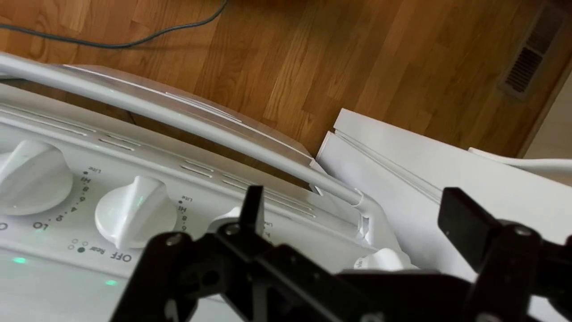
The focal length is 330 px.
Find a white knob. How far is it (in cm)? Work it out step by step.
Pixel: (36, 177)
Endpoints: (36, 141), (36, 213)
Span in the image = 213 - 141 = 72 px
Actual span ≈ 4.5 cm
Distance = focal length · actual span / span in the image = 330 · 4.5 / 72 = 20.6 cm
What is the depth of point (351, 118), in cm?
99.5
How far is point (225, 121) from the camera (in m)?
0.72
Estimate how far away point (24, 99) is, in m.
0.35
